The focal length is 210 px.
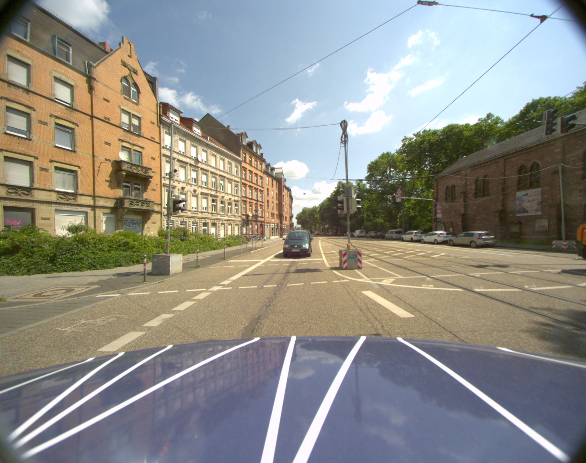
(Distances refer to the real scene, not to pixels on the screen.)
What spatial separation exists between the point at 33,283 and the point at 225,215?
2683cm

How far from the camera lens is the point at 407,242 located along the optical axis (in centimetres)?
2561

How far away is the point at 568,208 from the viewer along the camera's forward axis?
59.2 ft

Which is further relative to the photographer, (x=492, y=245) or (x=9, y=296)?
(x=492, y=245)

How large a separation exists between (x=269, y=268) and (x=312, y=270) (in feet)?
7.67

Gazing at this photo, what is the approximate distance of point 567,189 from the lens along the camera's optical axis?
18.1 m

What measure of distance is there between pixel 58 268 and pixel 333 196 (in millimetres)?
77584

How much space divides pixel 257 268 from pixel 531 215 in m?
27.9

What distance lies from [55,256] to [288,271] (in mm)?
9362

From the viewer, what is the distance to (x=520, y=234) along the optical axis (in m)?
21.5

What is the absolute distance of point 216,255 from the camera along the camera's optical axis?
15.1 meters

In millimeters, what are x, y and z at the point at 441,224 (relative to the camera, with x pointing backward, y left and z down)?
(-31316, -22472, -1402)

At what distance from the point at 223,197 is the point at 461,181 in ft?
113

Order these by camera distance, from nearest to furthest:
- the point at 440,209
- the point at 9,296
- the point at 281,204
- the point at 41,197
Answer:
the point at 9,296
the point at 41,197
the point at 440,209
the point at 281,204

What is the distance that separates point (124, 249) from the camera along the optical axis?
1086 cm

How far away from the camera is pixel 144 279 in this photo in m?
7.56

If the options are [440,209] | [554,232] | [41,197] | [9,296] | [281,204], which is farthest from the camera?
[281,204]

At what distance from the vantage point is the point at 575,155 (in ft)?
57.5

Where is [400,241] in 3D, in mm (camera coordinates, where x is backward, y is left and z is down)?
(-28702, -14845, 1033)

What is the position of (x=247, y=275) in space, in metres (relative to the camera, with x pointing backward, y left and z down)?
(-8.38, 1.89, 1.67)

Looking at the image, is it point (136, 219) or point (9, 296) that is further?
point (136, 219)

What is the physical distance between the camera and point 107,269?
8.86 meters

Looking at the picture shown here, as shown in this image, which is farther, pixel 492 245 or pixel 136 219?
pixel 136 219
